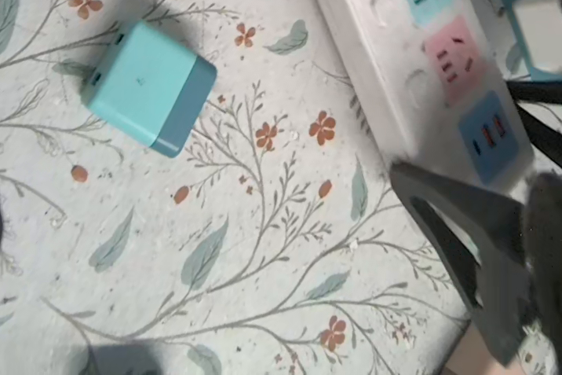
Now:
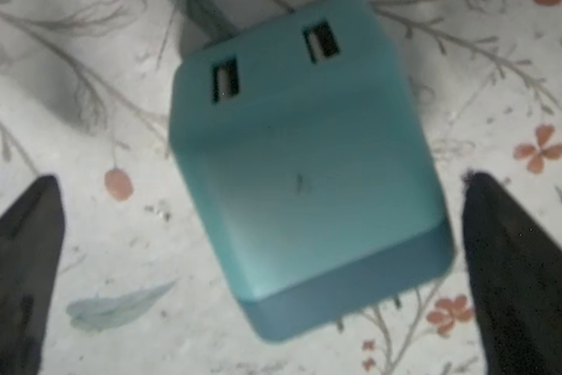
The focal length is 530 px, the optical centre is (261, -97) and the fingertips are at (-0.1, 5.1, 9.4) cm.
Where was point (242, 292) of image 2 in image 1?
[144, 141]
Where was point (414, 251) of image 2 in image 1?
[198, 75]
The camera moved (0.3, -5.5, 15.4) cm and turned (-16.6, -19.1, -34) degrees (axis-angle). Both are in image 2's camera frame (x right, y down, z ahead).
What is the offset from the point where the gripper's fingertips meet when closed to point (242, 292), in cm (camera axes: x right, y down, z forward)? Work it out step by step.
Match in image 1: (144, 141)
Lens distortion: small
Without the rotation = (144, 141) rotated by (16.6, 19.1, 34) degrees = (257, -70)
Parallax in y = -70 - 292 = -362 px
Pixels from centre = -70 - (-97) = 27 px
Depth = (focal length · move down - pixels from centre · move ahead) / parallax = (530 · (-5.5) - 27 · 15.4) / (-362) = (-2915 - 415.8) / (-362) = -3330.8 / (-362) = 9.2 cm
Right of the camera ≈ -0.3 cm
Down from the camera ≈ 6.3 cm
Offset = (right, down, depth) - fingertips = (-0.3, 6.3, 9.2) - (-0.1, 5.1, 9.4) = (-0.2, 1.2, -0.2) cm
Between the fingers? maybe
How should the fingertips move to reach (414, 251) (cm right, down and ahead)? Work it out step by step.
Match in image 1: (198, 75)
Lens distortion: small
Without the rotation = (198, 75) rotated by (16.6, 19.1, 34) degrees = (328, -88)
Parallax in y = -88 - 251 = -339 px
Pixels from centre = -88 - (-97) = 9 px
Depth = (focal length · move down - pixels from centre · move ahead) / parallax = (530 · (-5.5) - 9 · 15.4) / (-339) = (-2915 - 138.6) / (-339) = -3053.6 / (-339) = 9.0 cm
Right of the camera ≈ 2.6 cm
Down from the camera ≈ 5.5 cm
Offset = (right, down, depth) - fingertips = (2.6, 5.5, 9.0) - (-0.1, 5.1, 9.4) = (2.7, 0.4, -0.4) cm
Between the fingers? maybe
